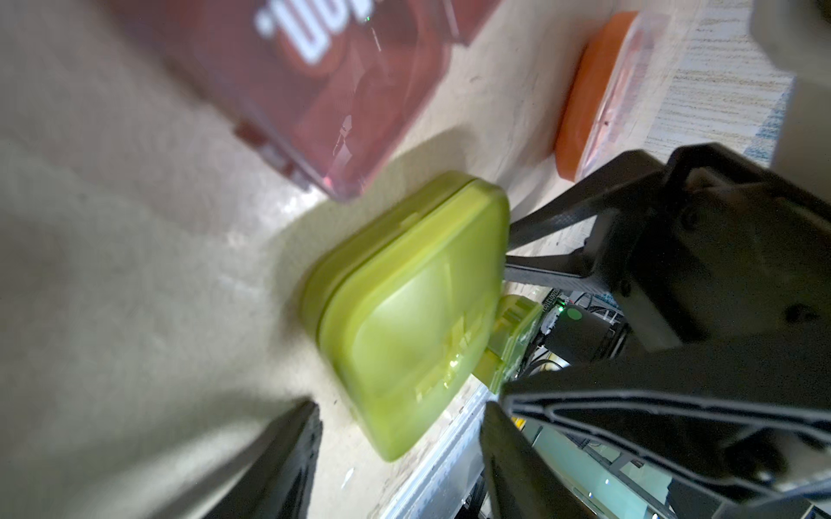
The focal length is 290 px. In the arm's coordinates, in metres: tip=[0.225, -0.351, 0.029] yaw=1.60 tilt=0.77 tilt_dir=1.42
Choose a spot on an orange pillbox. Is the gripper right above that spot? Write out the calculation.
Orange pillbox: at (602, 90)
Going straight down, the gripper lands at: (375, 386)
Offset right in the image ≈ 0.123 m
Offset up in the image ≈ 0.078 m
Image right, in the arm's axes = (cos(yaw), sin(yaw)) = (cos(1.60), sin(1.60)) = (-0.029, 1.000)
Image up, in the arm's axes = (-sin(yaw), cos(yaw)) = (-1.000, -0.029)
Move = offset right × image right + offset up × image up = 0.123 × (-0.029, 1.000) + 0.078 × (-1.000, -0.029) = (-0.082, 0.121) m
Goal = tip + move = (0.225, -0.351) + (-0.082, 0.121) = (0.143, -0.230) m
Distance to move = √((-0.082)² + 0.121²) = 0.146 m
Lined up (within 0.02 m)? 0.146 ≥ 0.02, so no
